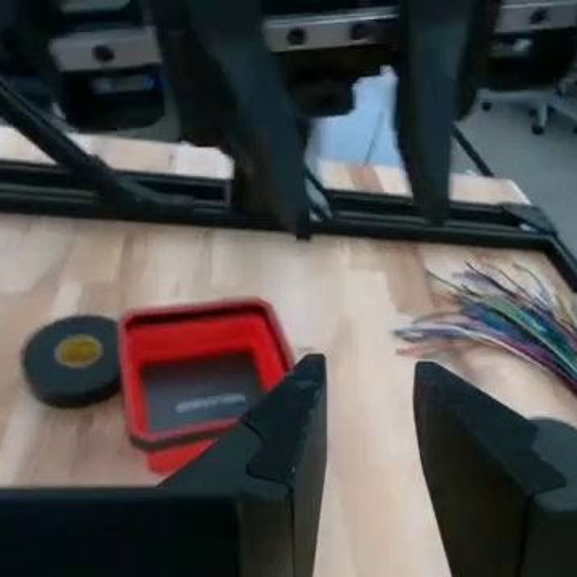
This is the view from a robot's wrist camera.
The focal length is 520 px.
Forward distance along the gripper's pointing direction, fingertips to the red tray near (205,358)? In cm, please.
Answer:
Estimated 27.0 cm.
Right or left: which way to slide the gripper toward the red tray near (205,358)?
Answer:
Left, I think.
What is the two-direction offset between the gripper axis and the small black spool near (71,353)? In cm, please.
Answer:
Go 19.6 cm to the left and 11.9 cm down.
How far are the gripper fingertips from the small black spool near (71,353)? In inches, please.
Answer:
That's about 13.1 in.
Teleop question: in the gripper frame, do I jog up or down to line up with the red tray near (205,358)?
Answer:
For pointing at the red tray near (205,358), the required vertical shift in the tool frame is down.
